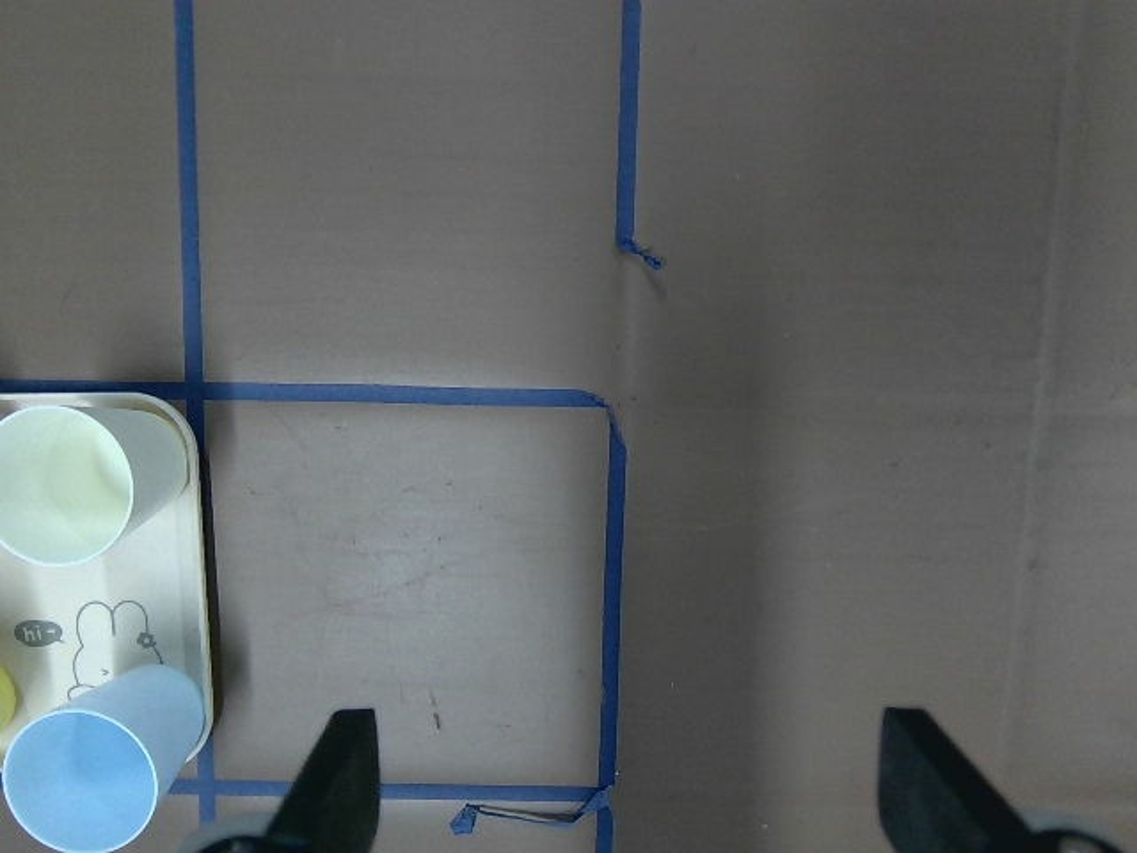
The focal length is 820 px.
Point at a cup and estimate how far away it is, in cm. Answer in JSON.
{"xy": [84, 471], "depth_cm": 47.3}
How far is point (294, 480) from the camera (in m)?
0.47
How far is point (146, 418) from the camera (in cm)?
44.1
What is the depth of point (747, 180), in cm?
45.5
